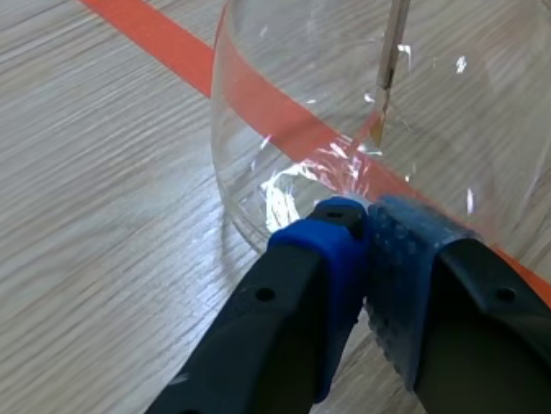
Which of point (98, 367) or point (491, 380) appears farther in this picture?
point (98, 367)

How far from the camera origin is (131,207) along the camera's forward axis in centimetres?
20.8

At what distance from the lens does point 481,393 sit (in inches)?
3.54

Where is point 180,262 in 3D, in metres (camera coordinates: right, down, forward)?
(-0.028, 0.017, 0.196)

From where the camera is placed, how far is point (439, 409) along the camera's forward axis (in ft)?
0.35

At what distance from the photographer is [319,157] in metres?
0.14

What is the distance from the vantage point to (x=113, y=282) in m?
0.19

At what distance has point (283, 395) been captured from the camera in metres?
0.09

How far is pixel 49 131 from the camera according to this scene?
0.23 metres

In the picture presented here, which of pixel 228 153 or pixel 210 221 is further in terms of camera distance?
pixel 210 221

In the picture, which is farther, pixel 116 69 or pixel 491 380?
pixel 116 69

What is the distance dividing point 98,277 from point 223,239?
38 millimetres

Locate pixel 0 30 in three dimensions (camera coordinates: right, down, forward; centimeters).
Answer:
(-11.1, -7.1, 26.5)

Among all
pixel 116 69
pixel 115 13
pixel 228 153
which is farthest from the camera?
pixel 115 13

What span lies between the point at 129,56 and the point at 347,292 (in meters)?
0.17

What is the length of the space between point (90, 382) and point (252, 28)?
0.10 metres

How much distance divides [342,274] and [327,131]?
1.61 inches

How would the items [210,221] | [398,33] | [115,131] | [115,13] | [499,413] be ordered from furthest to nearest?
1. [115,13]
2. [115,131]
3. [210,221]
4. [398,33]
5. [499,413]

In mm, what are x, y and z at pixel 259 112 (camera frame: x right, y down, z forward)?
(-4, -22, 148)

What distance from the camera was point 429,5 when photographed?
0.13 metres

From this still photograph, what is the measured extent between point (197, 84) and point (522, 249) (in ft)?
0.43

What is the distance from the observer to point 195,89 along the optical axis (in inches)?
9.58
